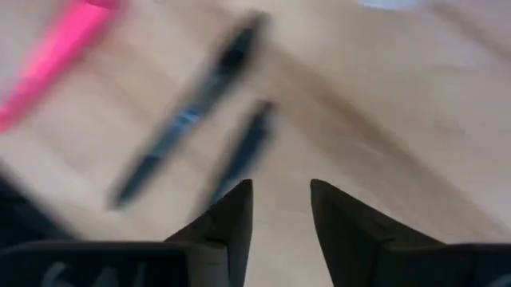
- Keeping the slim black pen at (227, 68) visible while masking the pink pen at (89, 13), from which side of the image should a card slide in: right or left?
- left
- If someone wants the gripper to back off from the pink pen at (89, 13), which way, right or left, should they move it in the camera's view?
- right
